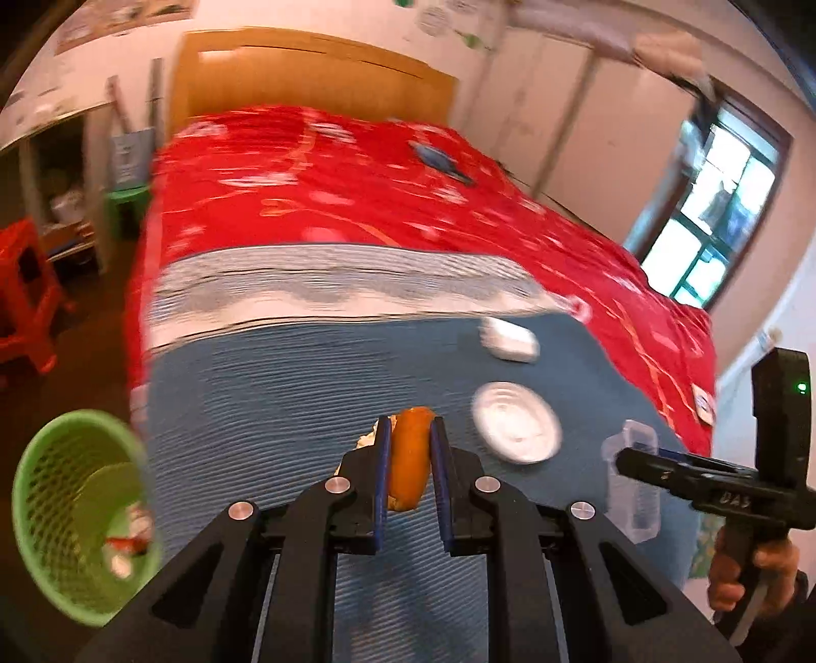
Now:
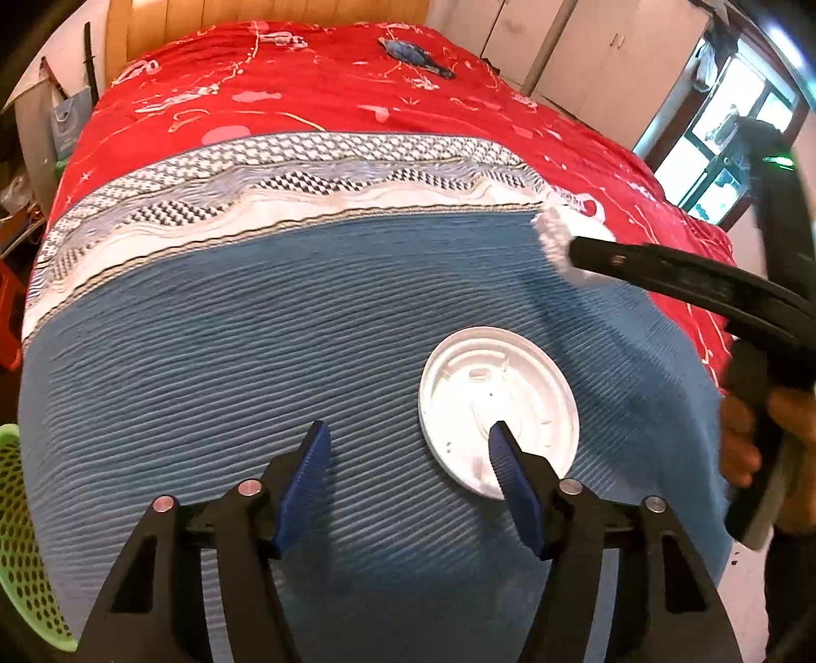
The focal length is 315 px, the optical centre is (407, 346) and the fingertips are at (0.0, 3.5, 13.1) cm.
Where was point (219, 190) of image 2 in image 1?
[335, 283]
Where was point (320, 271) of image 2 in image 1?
[411, 347]
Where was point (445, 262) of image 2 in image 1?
[477, 347]
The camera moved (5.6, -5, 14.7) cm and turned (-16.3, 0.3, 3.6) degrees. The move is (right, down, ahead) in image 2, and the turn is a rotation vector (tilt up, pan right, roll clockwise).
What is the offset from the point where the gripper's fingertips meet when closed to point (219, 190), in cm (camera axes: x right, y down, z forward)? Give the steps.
Match in image 1: (335, 283)
Lens distortion: too large to triangulate
Estimated depth ≈ 20.7 cm
Right of the camera ≈ -15.8 cm
Down from the camera ≈ -13.2 cm
Offset = (right, down, depth) - fingertips = (-15.8, -13.2, 20.7) - (0.0, 3.5, 13.1) = (-15.8, -16.7, 7.6) cm
Would the fingertips close on that exact spot? no
